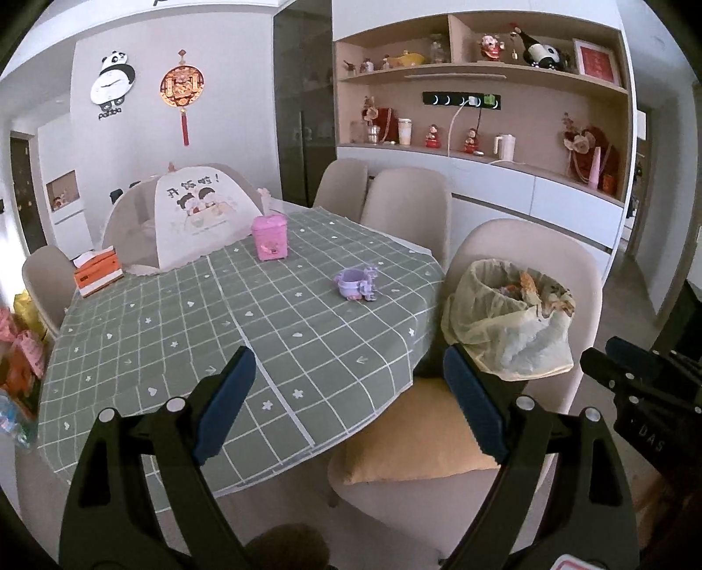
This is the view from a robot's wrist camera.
From the viewpoint of this photo, the point at (266, 402) is 29 centimeters away.
From where the picture was taken, the point at (498, 106) is about 103 centimeters away.
Looking through the camera, the point at (410, 173) is about 113 centimeters away.
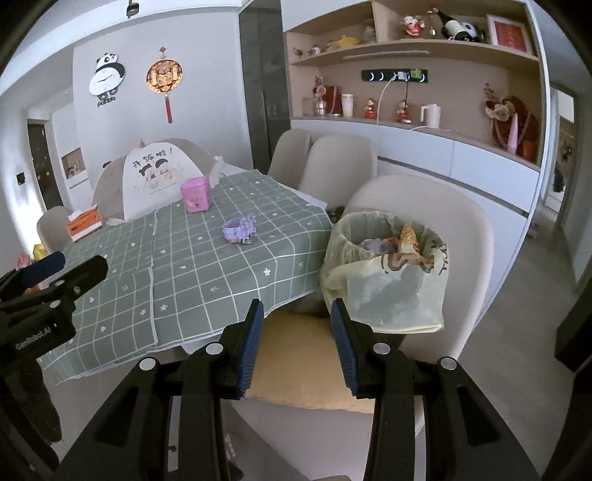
From the viewpoint of this photo, the point at (484, 325) is 99 centimeters away.
From where the picture was taken, the point at (259, 199) is about 67 centimeters away.
Looking through the camera, the point at (264, 393) is about 44 centimeters away.
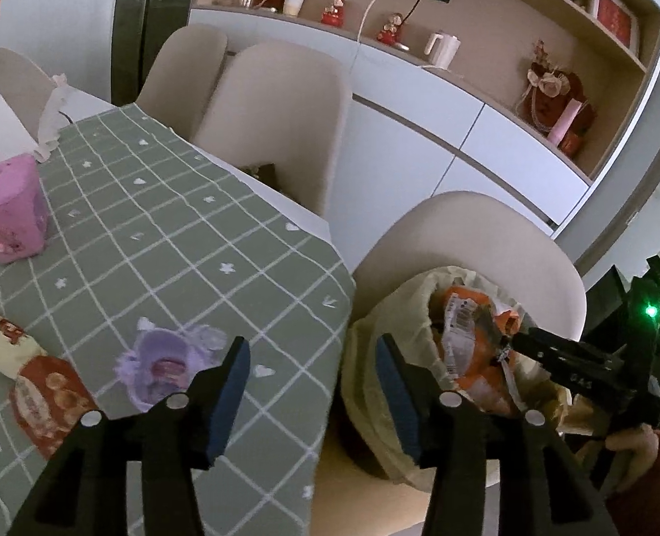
From the viewpoint of this photo, the point at (420, 417) is 7 centimeters away.
From where the picture was taken, the point at (83, 358) is about 18 centimeters away.
Looking through the camera, the point at (376, 226) is about 111 centimeters away.
